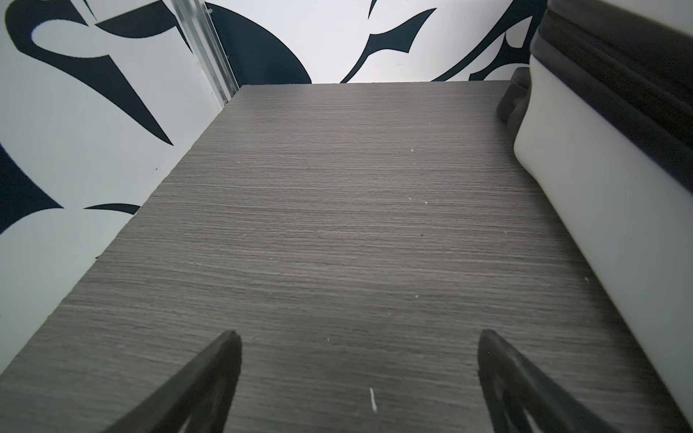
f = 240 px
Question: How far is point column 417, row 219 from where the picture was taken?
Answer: about 0.212m

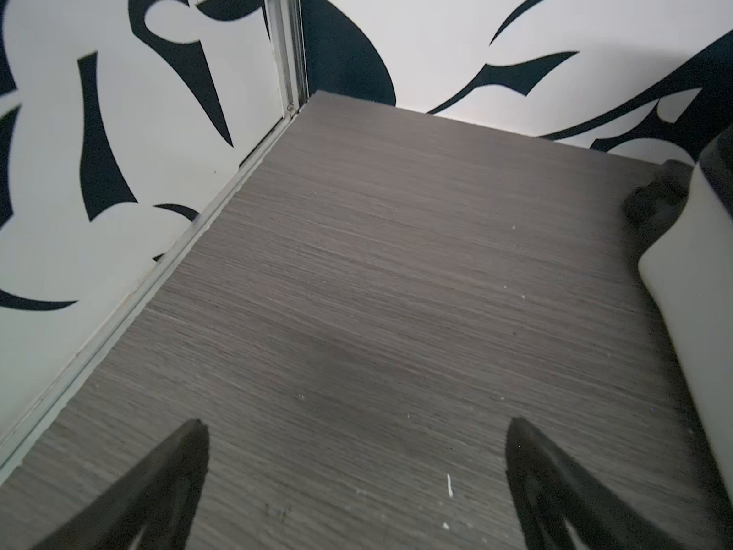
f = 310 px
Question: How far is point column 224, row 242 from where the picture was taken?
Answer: about 0.285m

